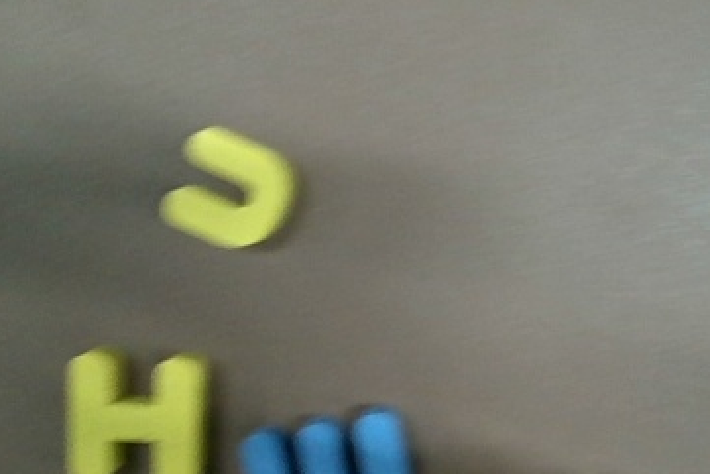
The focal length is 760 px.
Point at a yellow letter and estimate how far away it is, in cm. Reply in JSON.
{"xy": [105, 417], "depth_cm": 17.6}
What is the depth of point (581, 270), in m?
0.180
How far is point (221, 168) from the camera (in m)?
0.171
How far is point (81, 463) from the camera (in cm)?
17.8
